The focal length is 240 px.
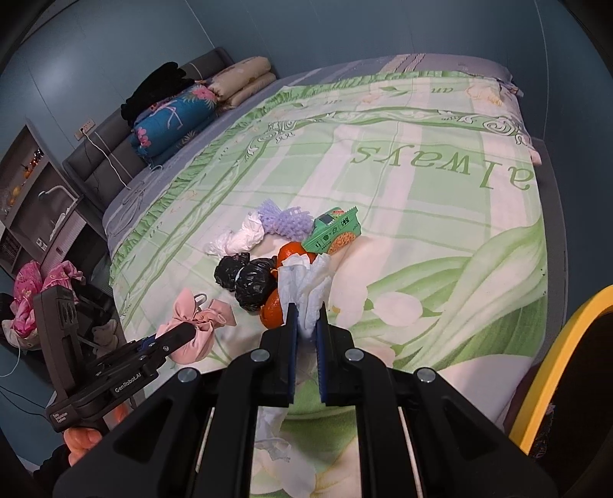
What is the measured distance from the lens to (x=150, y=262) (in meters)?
0.509

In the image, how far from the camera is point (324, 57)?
133.1 centimetres

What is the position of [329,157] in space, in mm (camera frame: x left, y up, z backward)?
(-48, 186, -454)

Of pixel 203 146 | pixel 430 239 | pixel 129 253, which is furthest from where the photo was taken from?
pixel 203 146

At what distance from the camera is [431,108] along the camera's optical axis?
0.429 metres

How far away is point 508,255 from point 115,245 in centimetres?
121.2

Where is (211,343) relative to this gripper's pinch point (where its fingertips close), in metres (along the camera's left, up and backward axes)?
(0.094, -0.057, -0.077)

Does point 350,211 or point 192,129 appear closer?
point 350,211

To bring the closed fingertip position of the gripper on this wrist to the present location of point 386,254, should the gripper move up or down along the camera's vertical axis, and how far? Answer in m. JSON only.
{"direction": "up", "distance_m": 0.030}

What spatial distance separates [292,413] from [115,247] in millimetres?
977

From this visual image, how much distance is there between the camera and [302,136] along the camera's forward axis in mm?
565

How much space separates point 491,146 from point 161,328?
54.9 cm

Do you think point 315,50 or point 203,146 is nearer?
point 203,146

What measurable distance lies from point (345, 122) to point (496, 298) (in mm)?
509

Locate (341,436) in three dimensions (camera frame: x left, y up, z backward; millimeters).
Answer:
(-32, -172, -164)

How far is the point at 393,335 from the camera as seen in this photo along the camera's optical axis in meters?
0.211

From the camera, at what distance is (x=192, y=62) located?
59.70 inches

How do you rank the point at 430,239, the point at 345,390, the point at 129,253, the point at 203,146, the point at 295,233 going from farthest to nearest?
1. the point at 203,146
2. the point at 129,253
3. the point at 295,233
4. the point at 430,239
5. the point at 345,390

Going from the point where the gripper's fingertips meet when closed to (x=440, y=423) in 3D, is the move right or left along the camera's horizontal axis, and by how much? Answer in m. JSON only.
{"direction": "right", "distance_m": 0.033}

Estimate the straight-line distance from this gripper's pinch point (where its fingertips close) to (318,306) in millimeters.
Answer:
11

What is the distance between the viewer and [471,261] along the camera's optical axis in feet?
0.711

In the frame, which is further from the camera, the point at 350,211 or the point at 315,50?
the point at 315,50

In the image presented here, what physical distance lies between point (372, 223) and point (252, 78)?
1.827 meters

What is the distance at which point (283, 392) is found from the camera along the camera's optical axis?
6.3cm

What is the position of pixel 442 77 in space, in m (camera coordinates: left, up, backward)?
(-0.423, 0.532, -0.492)

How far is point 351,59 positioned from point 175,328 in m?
1.824

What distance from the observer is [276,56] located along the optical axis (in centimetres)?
149.9
